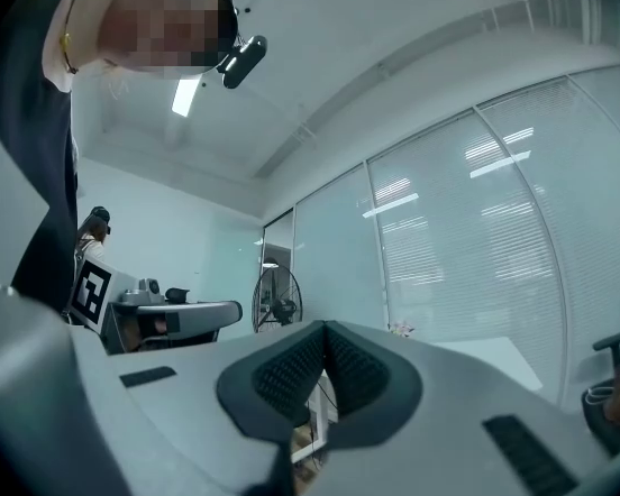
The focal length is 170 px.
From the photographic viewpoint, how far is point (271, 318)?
4.731 feet

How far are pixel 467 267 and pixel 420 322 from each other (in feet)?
1.415

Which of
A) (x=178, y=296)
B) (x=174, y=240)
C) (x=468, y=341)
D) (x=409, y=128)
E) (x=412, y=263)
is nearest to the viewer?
(x=468, y=341)

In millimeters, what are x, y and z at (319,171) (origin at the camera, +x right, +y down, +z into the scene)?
(110, -952, 1969)

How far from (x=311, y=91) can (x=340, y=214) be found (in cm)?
162.6

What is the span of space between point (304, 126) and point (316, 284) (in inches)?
82.89

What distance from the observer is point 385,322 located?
1.037 m

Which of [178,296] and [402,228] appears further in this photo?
[178,296]

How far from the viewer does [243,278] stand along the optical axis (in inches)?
94.57

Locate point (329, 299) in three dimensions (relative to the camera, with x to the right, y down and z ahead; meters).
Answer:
(0.168, 0.448, 1.443)

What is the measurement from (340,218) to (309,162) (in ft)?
3.746

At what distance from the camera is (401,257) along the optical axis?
3.487 feet

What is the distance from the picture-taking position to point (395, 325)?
30.97 inches

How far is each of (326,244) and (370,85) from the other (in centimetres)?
214.8

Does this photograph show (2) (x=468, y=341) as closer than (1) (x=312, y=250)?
Yes

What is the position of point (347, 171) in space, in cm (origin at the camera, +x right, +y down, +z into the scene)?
(38.2, -79.6, 161.7)

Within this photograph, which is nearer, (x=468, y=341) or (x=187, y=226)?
(x=468, y=341)

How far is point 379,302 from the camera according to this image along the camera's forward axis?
1.111 m

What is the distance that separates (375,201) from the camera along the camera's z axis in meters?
1.321

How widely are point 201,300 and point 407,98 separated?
3.340m

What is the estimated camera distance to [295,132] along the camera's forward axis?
86.19 inches

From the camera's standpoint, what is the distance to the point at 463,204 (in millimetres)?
792

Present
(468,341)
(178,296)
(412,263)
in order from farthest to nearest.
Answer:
1. (178,296)
2. (412,263)
3. (468,341)
